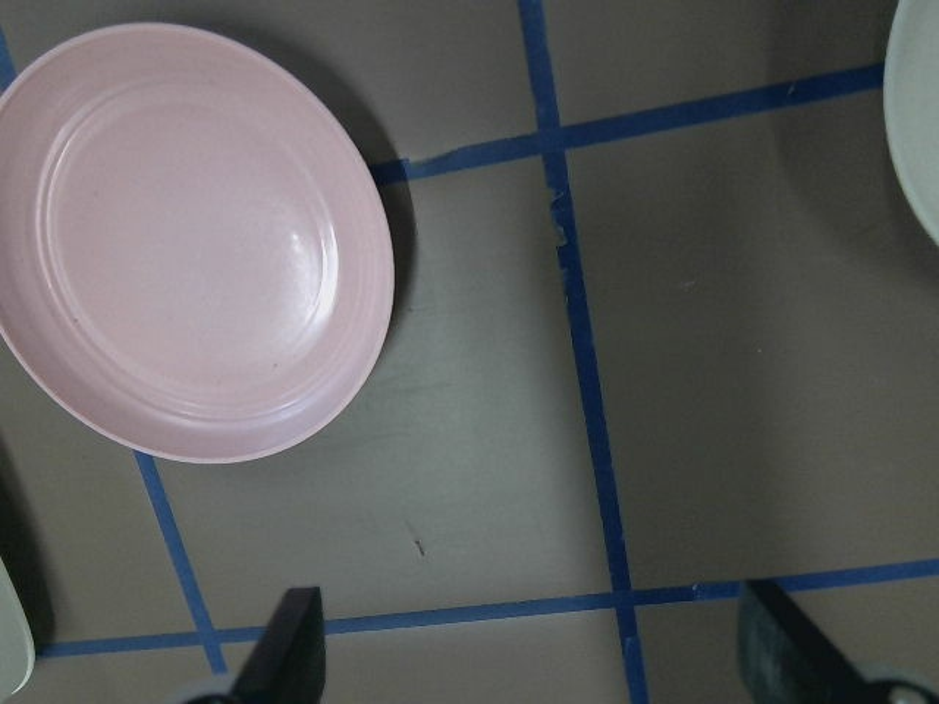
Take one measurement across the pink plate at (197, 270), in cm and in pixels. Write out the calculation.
Physical span ≈ 20.0 cm
Opposite edges: (196, 30), (196, 461)
Apparent span = 461 - 30 = 431 px
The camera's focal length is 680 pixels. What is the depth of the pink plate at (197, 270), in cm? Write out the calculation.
Distance from the camera = focal length * physical span / apparent span = 680 * 20.0 / 431 = 31.6 cm
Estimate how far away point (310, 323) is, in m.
0.334
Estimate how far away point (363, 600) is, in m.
0.382
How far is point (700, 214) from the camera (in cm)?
30.1
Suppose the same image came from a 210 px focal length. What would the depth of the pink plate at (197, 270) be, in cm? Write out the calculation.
Distance from the camera = focal length * physical span / apparent span = 210 * 20.0 / 431 = 9.7 cm
